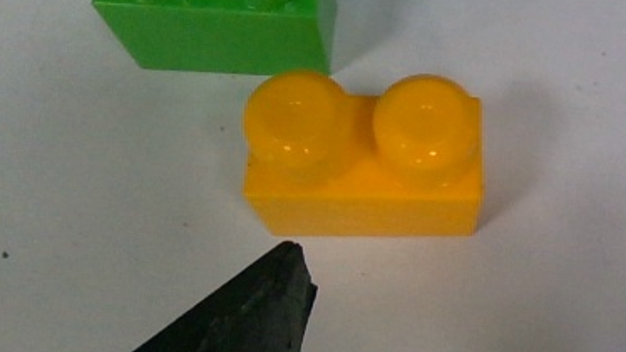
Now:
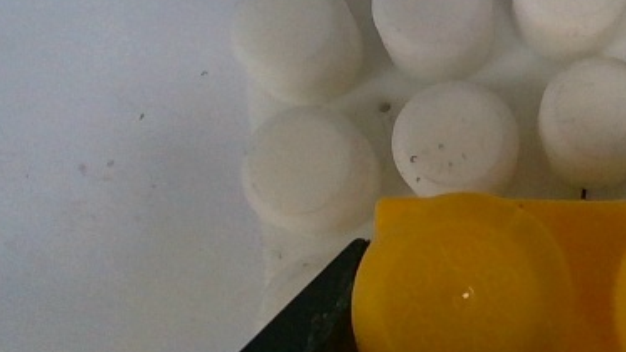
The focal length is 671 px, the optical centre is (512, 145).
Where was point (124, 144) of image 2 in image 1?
[602, 70]
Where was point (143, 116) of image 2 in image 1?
[607, 52]
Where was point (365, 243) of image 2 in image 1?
on the gripper
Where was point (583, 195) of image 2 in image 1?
out of view
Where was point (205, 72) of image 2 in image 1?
out of view
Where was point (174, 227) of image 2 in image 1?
out of view
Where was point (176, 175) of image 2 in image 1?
out of view
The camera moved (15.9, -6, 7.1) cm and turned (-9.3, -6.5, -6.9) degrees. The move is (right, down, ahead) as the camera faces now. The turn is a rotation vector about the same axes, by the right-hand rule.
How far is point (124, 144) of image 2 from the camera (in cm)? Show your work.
Match in image 1: (602, 70)
Lens distortion: small
Without the rotation = (602, 70) rotated by (9.3, 6.5, 6.9) degrees = (701, -29)
Disparity in x = 701 − 124 = 577 px
Pixels from centre = 701 − 512 = 189 px
Depth = (focal length × move right − pixels from centre × move ahead) ÷ disparity = (671 × 15.9 − 189 × 7.1) ÷ 577 = (10668.9 − 1341.9) ÷ 577 = 9327 ÷ 577 = 16.2 cm
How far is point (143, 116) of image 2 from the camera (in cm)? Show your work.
Match in image 1: (607, 52)
Lens distortion: small
Without the rotation = (607, 52) rotated by (9.3, 6.5, 6.9) degrees = (709, -48)
Disparity in x = 709 − 143 = 566 px
Pixels from centre = 709 − 512 = 197 px
Depth = (focal length × move right − pixels from centre × move ahead) ÷ disparity = (671 × 15.9 − 197 × 7.1) ÷ 566 = (10668.9 − 1398.7) ÷ 566 = 9270.2 ÷ 566 = 16.4 cm
